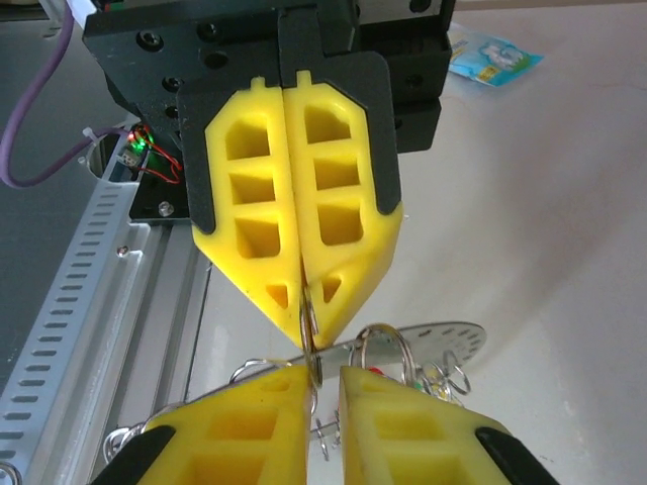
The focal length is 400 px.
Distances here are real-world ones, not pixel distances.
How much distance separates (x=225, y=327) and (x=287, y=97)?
23.3 cm

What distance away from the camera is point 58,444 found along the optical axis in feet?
0.836

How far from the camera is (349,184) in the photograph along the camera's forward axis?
9.7 cm

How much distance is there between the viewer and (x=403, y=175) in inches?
14.73

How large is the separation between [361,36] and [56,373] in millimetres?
302

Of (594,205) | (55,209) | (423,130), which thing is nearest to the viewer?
(423,130)

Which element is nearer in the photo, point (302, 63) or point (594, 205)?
point (302, 63)

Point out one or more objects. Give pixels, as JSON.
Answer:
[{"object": "keyring", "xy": [312, 349]}]

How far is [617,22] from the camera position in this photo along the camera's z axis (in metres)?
0.505

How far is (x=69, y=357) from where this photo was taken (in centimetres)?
28.8

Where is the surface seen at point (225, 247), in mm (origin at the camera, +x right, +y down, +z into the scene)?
(-22, 1, 92)

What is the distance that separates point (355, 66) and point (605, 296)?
295mm

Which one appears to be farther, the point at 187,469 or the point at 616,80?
the point at 616,80

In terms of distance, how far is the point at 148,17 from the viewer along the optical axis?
104 mm

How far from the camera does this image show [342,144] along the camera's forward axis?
93 millimetres

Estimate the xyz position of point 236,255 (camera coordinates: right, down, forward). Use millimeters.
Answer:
(-20, 3, 92)

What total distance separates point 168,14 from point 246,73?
2.7 centimetres

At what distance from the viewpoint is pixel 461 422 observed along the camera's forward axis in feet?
0.214
